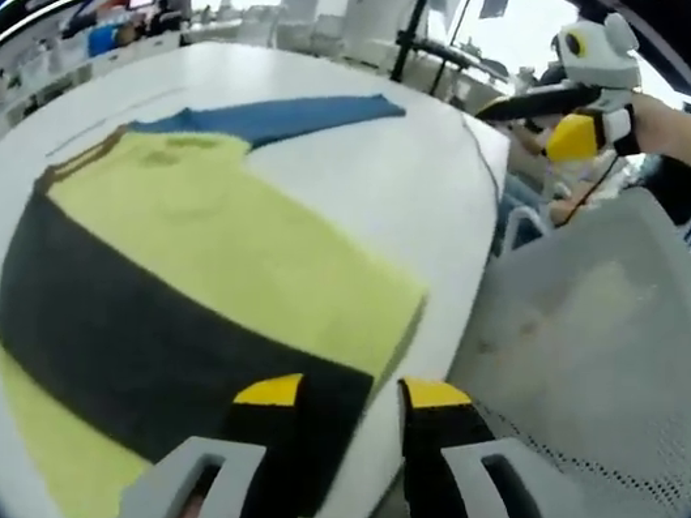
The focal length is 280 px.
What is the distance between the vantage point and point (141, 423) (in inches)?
3.74

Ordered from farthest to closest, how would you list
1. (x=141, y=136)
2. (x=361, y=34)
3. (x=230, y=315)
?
(x=361, y=34)
(x=141, y=136)
(x=230, y=315)

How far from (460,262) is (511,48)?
3675 mm

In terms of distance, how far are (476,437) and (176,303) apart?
0.164 m

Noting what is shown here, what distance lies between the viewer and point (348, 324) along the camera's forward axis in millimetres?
159

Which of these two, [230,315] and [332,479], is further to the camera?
[230,315]

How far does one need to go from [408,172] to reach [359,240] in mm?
133

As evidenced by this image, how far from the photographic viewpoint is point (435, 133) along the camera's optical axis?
40.1 cm

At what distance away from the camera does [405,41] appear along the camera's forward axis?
25.84 inches

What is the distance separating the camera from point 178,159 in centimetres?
22.7

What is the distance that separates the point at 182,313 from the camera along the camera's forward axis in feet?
0.462

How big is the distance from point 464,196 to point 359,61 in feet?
16.158

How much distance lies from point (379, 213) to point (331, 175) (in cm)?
6.4

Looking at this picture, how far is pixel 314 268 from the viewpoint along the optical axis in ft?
0.590

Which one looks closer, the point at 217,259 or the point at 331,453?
the point at 331,453

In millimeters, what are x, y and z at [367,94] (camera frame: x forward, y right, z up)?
(467, 41, 318)

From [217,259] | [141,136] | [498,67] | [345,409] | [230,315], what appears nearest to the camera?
[345,409]

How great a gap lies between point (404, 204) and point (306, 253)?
116 mm

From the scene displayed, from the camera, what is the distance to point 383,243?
0.212 metres

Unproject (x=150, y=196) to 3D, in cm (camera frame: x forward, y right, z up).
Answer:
(19.4, -17.0, 5.5)

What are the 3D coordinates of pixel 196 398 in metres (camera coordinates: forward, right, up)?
(0.114, -0.076, -0.071)

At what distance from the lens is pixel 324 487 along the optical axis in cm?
9.9
